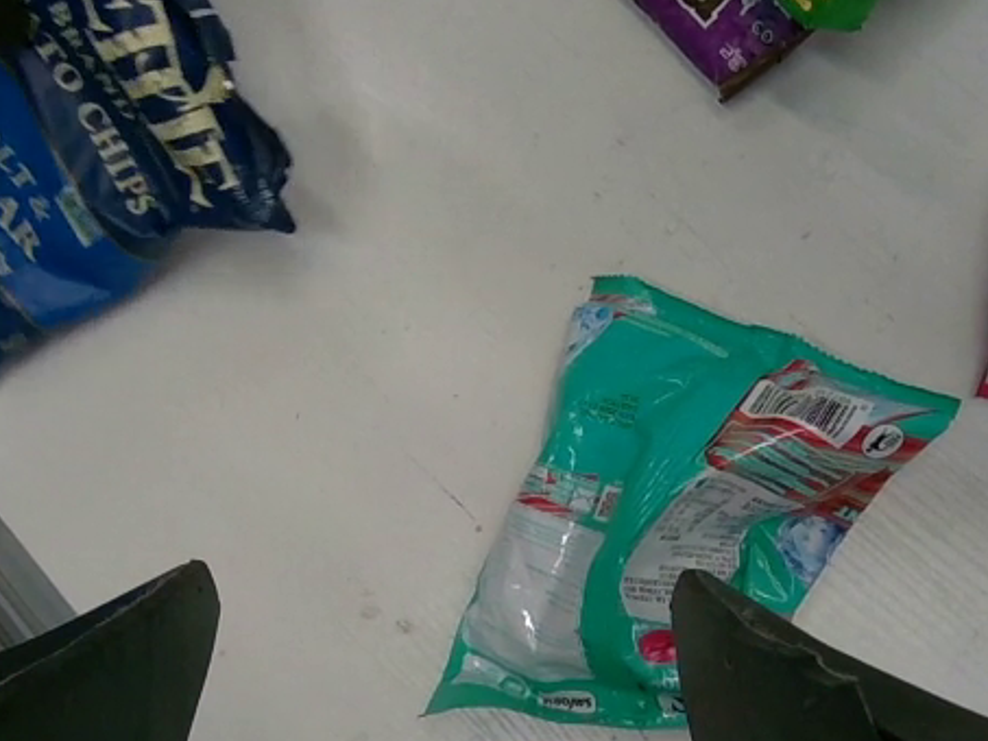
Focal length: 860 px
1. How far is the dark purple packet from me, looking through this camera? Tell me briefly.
29.8 cm, roughly.
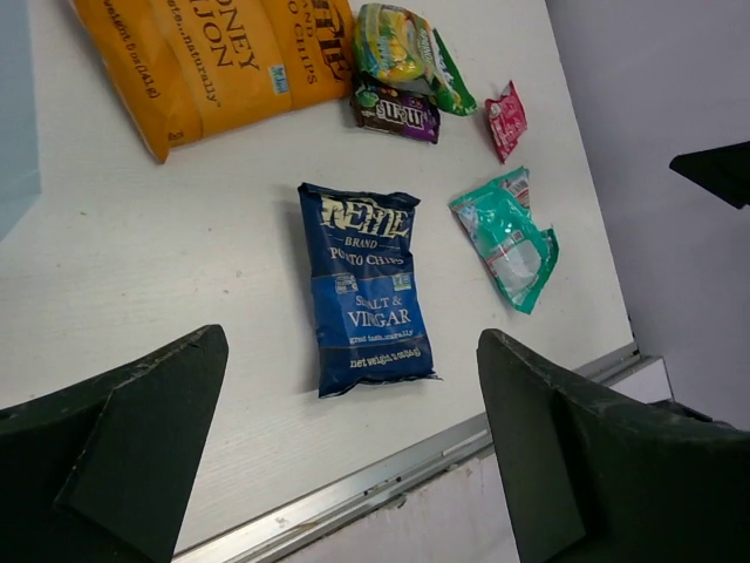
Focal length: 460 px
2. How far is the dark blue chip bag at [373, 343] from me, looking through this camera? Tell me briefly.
42.6 cm, roughly.
